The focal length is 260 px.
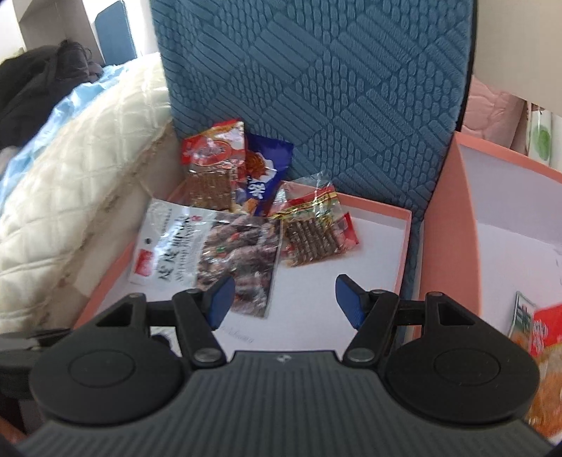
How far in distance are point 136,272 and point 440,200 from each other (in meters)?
0.343

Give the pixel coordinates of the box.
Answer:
(443, 225)

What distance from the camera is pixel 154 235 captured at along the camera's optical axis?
0.943 ft

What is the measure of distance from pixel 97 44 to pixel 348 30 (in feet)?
6.263

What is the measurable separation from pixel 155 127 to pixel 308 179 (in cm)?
21.6

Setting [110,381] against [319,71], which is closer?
[110,381]

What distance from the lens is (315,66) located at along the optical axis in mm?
222

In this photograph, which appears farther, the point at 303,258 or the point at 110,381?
the point at 303,258

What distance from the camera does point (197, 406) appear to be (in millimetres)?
38

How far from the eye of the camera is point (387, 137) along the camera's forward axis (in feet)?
0.784

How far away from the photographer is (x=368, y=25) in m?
0.170

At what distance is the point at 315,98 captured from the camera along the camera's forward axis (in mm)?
246

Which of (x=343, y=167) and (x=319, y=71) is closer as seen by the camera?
(x=319, y=71)

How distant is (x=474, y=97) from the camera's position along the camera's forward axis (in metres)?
0.570

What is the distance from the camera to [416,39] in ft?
0.531

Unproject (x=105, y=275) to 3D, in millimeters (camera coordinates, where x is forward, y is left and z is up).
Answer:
(261, 226, -71)

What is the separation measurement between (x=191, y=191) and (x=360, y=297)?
10.86 inches

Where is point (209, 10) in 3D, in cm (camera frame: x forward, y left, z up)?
(20.0, 8.2, 22.0)
